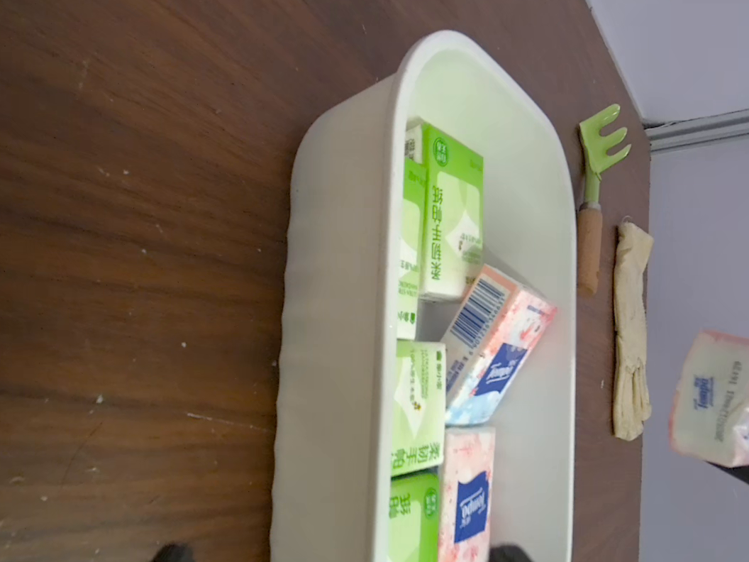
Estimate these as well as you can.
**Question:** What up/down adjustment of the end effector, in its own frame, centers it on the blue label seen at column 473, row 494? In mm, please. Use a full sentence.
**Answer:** The gripper's vertical error to the blue label seen at column 473, row 494, expressed in its own frame, is 111 millimetres down.

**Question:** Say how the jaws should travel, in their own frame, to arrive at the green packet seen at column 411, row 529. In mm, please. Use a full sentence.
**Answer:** Using the gripper's own axes, the move from the fingertips to the green packet seen at column 411, row 529 is 25 millimetres to the right, 91 millimetres down and 72 millimetres forward.

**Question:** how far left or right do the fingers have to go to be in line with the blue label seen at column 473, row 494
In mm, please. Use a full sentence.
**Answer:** The arm's lateral step to align the jaws with the blue label seen at column 473, row 494 is 60 millimetres to the right.

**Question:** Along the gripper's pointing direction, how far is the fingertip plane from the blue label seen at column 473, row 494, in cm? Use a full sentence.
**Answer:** In the pointing direction, the distance still to close between the jaws and the blue label seen at column 473, row 494 is 10.5 centimetres.

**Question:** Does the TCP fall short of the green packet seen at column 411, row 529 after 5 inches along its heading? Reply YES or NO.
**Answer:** NO

